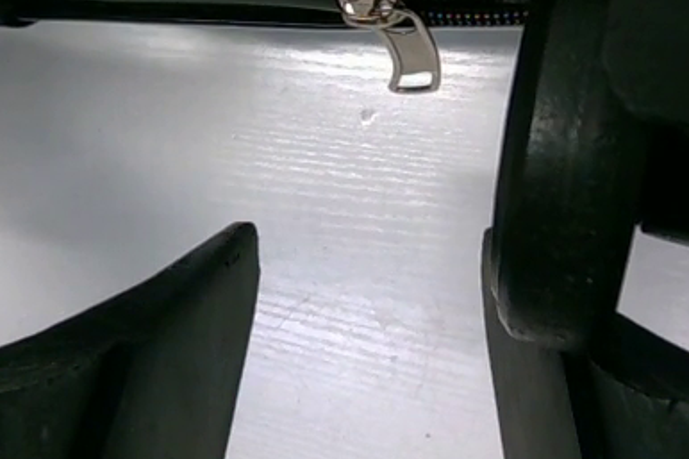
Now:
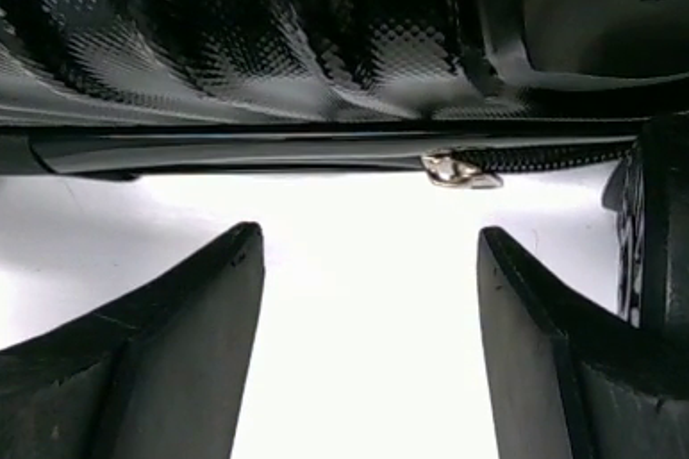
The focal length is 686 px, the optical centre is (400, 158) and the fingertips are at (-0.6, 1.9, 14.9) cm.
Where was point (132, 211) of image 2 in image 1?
[85, 74]
